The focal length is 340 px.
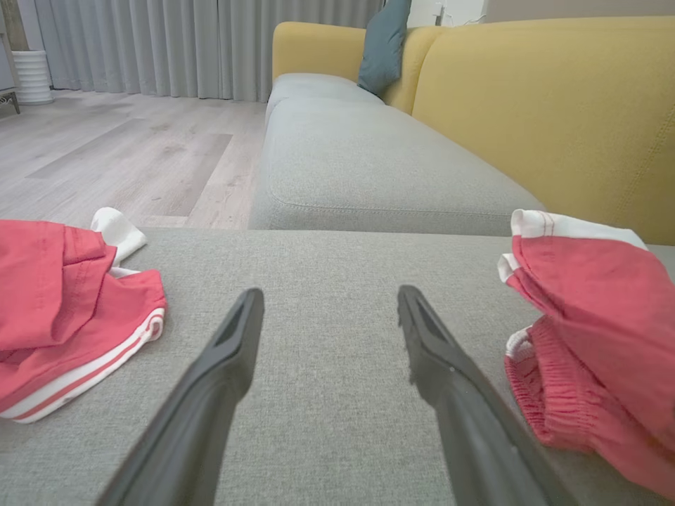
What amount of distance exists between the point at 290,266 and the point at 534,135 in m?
0.712

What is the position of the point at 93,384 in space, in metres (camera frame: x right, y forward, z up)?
(-0.145, 0.193, -0.078)

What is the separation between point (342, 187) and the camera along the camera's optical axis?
595 millimetres

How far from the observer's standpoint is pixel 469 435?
6.4 centimetres

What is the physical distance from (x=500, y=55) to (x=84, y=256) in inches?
41.82

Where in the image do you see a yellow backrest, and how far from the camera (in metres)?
(581, 105), 0.658 metres

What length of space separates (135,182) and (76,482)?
4.964 feet

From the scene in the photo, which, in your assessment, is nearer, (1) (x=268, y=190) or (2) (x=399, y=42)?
(1) (x=268, y=190)

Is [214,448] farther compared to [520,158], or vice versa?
[520,158]

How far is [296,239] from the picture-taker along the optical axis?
0.389 meters

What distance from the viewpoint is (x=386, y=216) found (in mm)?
579

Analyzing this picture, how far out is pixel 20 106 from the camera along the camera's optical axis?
2.402m

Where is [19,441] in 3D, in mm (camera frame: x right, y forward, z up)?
(-166, 162, -98)

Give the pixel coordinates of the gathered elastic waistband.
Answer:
[536,394]

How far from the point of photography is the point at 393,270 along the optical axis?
32.8cm

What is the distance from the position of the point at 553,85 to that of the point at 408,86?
95.2cm

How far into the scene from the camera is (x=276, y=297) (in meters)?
0.277

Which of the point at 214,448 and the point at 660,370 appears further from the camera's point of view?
the point at 660,370

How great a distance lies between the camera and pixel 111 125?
2.167m
